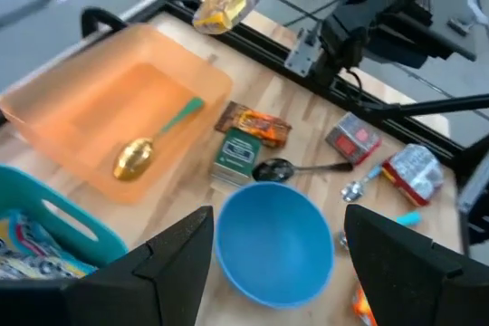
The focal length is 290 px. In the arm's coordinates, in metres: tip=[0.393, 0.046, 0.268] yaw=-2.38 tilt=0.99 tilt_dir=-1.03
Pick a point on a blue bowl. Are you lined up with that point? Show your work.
Blue bowl: at (274, 239)
Spot straight below the gripper: (186, 316)
Error right in the picture ≈ 0.109 m
Error up in the picture ≈ 0.099 m
Picture right, in the arm's axes = (cos(yaw), sin(yaw)) = (cos(-2.38), sin(-2.38)) = (-0.724, -0.690)
Picture up, in the arm's axes = (-sin(yaw), cos(yaw)) = (0.690, -0.724)
Move = error right * picture right + error up * picture up = 0.109 * (-0.724, -0.690) + 0.099 * (0.690, -0.724) = (-0.011, -0.147) m
Target = tip + move = (0.393, 0.046) + (-0.011, -0.147) = (0.382, -0.101) m
Length of the move = sqrt((-0.011)^2 + (-0.147)^2) = 0.147 m
Lined up (within 0.02 m)? 0.147 >= 0.02, so no
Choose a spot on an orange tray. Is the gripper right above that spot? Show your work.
Orange tray: at (99, 100)
Spot straight below the gripper: (186, 316)
Error right in the picture ≈ -0.170 m
Error up in the picture ≈ 0.289 m
Picture right, in the arm's axes = (cos(yaw), sin(yaw)) = (cos(-2.38), sin(-2.38)) = (-0.724, -0.690)
Picture up, in the arm's axes = (-sin(yaw), cos(yaw)) = (0.690, -0.724)
Move = error right * picture right + error up * picture up = -0.170 * (-0.724, -0.690) + 0.289 * (0.690, -0.724) = (0.322, -0.092) m
Target = tip + move = (0.393, 0.046) + (0.322, -0.092) = (0.715, -0.046) m
Length of the move = sqrt(0.322^2 + (-0.092)^2) = 0.335 m
Lined up (within 0.02 m)? 0.335 >= 0.02, so no
